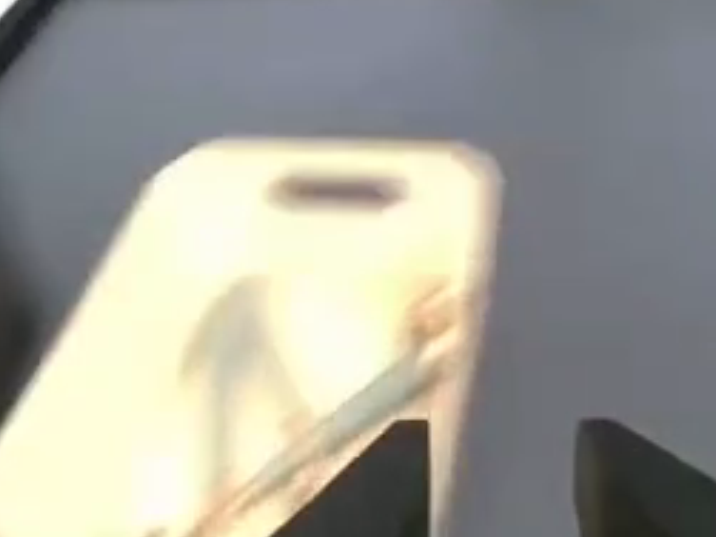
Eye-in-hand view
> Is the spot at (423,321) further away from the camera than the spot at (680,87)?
no
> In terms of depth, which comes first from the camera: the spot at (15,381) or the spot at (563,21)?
spot at (15,381)
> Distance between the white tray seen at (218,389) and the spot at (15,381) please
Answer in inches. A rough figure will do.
4
